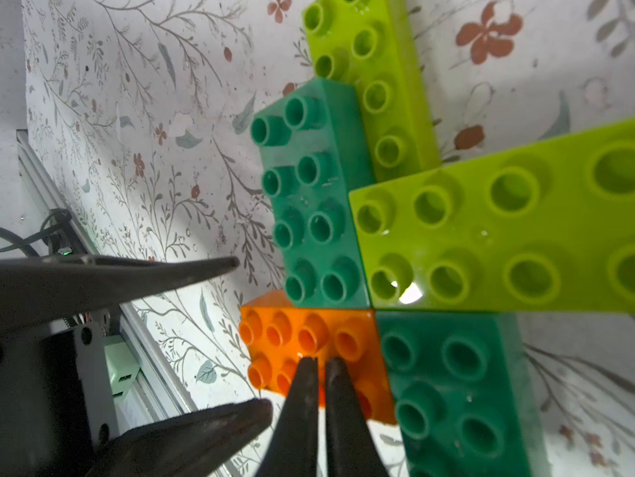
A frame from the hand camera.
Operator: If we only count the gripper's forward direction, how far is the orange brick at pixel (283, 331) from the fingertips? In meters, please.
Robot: 0.016 meters
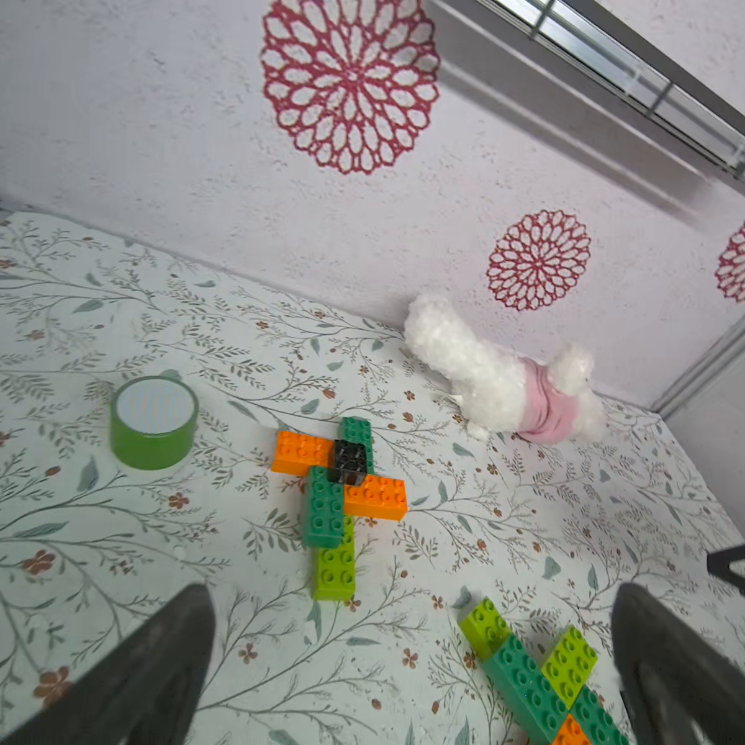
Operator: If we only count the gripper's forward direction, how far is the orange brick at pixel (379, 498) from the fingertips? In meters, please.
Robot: 0.236 meters
